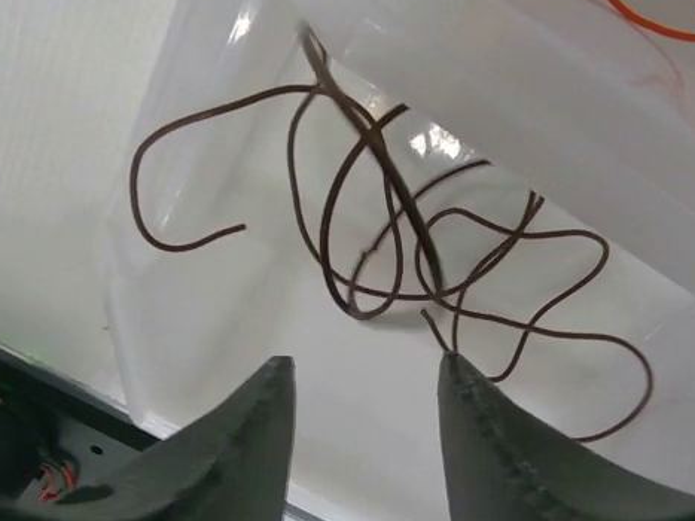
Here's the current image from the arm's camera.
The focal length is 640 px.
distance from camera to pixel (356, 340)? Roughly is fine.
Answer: 24 centimeters
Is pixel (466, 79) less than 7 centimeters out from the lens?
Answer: No
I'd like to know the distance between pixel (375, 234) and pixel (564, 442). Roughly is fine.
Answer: 13 centimeters
